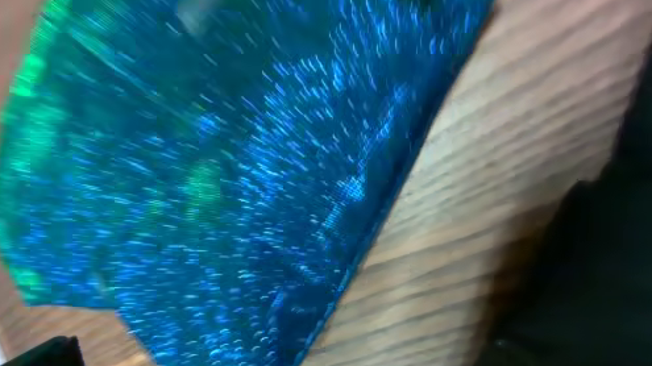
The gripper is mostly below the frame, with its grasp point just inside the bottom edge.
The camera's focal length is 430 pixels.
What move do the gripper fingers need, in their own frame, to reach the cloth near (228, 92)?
25mm to the left / 35mm up / 136mm forward

